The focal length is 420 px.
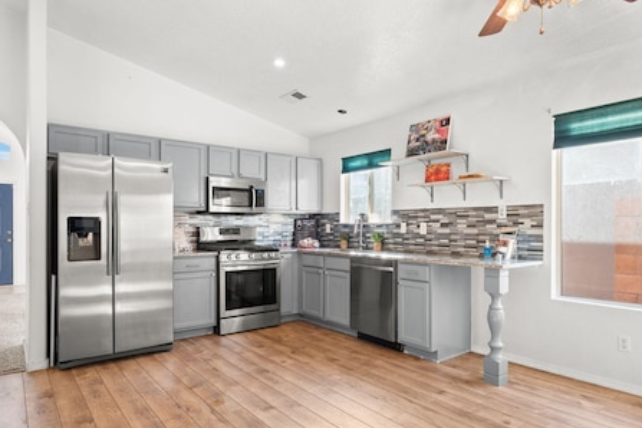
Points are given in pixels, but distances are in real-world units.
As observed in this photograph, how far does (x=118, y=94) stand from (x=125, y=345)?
275 centimetres

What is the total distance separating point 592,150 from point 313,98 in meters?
2.81

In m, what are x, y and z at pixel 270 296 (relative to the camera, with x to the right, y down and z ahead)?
(-0.60, 0.99, 5.01)

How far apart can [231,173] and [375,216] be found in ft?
6.06

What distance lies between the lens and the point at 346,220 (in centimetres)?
565

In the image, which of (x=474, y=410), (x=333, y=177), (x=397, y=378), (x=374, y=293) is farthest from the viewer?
(x=333, y=177)

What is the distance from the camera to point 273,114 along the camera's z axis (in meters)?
5.55

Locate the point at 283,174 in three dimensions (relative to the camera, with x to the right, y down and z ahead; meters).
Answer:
(-0.49, -0.51, 5.58)

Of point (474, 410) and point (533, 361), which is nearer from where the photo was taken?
point (474, 410)

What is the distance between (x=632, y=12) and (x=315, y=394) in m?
3.35

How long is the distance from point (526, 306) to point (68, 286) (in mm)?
3989

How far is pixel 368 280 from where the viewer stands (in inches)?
170

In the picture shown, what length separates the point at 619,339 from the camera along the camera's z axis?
10.2 ft

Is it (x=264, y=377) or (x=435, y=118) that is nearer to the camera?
(x=264, y=377)

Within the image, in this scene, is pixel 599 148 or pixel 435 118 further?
pixel 435 118

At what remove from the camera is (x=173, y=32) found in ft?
13.2

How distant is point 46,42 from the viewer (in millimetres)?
4128

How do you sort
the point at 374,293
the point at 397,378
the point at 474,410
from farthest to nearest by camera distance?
the point at 374,293 → the point at 397,378 → the point at 474,410

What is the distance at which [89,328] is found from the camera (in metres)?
3.68

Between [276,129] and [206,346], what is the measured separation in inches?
121

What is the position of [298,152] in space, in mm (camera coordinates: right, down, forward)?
(-334, -872, 6133)

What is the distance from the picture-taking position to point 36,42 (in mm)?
3695

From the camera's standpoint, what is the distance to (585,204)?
11.5 ft
